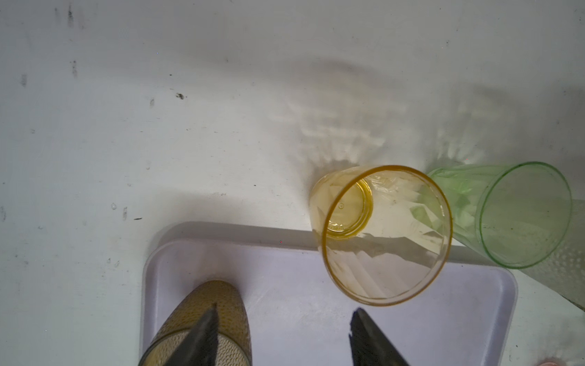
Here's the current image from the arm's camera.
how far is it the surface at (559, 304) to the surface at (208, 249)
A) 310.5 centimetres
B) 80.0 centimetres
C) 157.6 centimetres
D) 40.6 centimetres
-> D) 40.6 centimetres
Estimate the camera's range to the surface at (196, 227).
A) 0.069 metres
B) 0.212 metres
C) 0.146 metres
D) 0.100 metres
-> B) 0.212 metres
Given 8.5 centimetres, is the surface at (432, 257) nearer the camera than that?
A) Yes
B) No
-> B) No
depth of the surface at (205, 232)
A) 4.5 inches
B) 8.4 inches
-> B) 8.4 inches
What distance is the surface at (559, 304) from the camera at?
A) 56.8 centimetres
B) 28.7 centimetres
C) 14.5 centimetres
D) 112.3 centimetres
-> B) 28.7 centimetres
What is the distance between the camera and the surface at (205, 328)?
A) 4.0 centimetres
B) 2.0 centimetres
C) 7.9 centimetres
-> C) 7.9 centimetres
